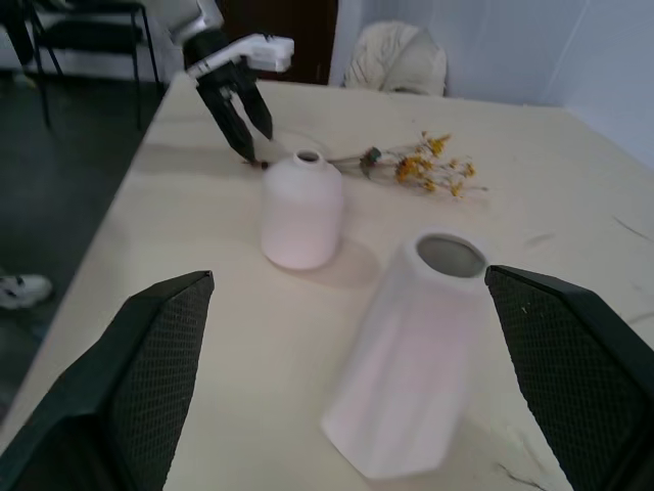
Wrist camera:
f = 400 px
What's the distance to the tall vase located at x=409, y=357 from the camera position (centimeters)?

Roughly 18.6 cm from the viewpoint.

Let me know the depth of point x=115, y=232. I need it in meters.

It's roughly 0.367 m from the lens.

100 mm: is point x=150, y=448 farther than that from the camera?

No.

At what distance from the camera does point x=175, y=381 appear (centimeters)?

It's roughly 7.7 cm from the lens.

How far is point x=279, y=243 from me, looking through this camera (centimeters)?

Approximately 34.3 cm.

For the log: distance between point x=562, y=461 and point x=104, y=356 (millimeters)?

I get 80 mm.

